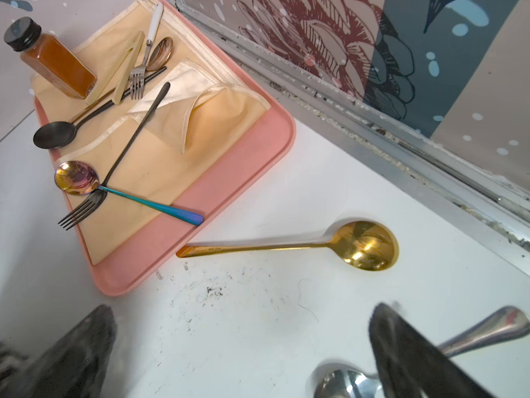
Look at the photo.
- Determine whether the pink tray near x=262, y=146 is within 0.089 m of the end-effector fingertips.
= No.
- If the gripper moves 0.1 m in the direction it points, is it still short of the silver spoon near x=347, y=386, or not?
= No.
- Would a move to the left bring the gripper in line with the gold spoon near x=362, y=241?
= No.
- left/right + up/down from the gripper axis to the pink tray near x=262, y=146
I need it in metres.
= 0.026 to the right; 0.021 down
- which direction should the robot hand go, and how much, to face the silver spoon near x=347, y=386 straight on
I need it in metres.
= 0.081 to the right; 0.134 down
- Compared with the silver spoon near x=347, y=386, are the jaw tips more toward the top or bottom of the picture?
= Top.
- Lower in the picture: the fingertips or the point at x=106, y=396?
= The point at x=106, y=396.
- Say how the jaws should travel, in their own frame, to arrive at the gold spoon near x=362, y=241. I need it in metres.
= 0.108 to the right; 0.066 down; 0.115 forward
